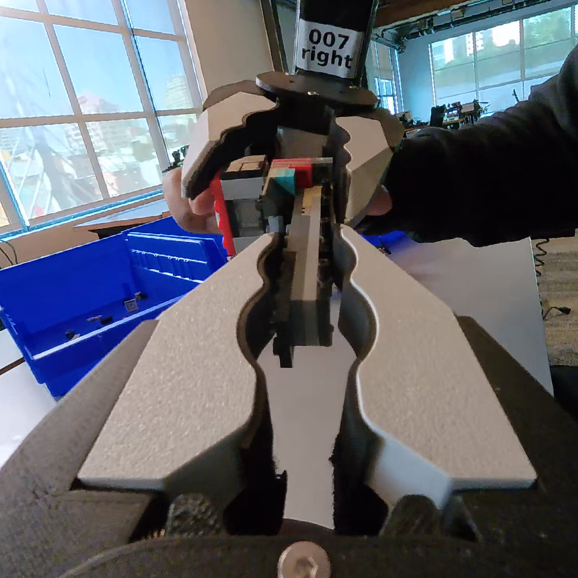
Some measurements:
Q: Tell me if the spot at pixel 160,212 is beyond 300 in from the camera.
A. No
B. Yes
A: A
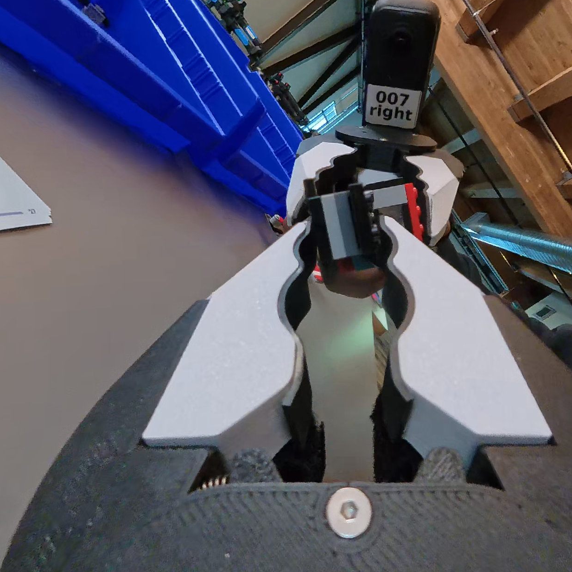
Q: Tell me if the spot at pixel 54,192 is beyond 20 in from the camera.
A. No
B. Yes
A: A
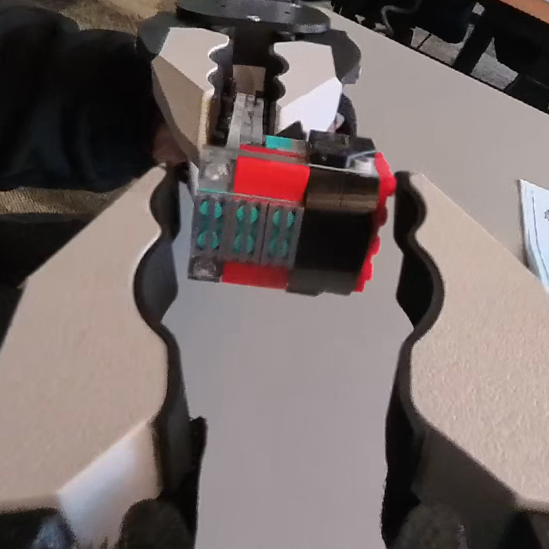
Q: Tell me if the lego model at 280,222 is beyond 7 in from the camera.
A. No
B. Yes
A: A
